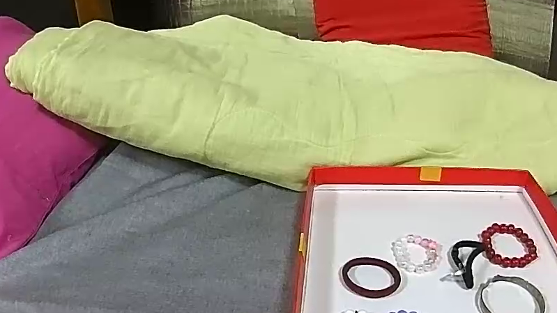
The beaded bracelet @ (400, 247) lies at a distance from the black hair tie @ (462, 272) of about 6.9 cm.
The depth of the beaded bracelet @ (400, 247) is 37.5 cm.
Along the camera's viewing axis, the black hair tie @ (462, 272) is 31.9 cm out.
